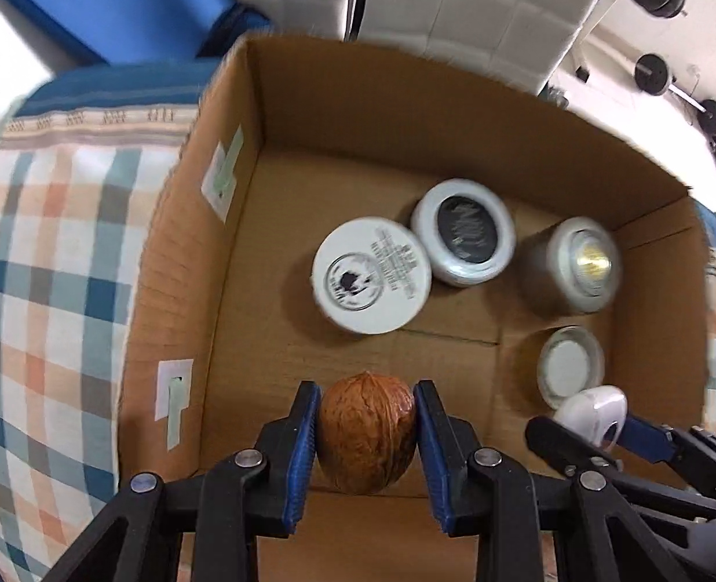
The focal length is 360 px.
What is the distance between the camera and pixel (284, 484)?

6.8 cm

What's the distance from my viewpoint to pixel (602, 36)?

139.4 cm

So how far away from us is pixel (387, 7) in this picture?

46.2 cm

What's the 3D distance pixel (602, 36) to the walnut at (366, 432)?

259.1 cm

What is the depth value of pixel (322, 516)?

18.0 cm

